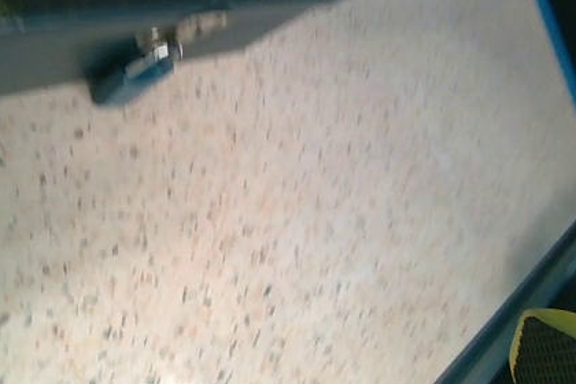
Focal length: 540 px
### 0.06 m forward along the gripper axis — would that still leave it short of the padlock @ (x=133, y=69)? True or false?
True.

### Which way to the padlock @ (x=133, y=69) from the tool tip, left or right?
Left.

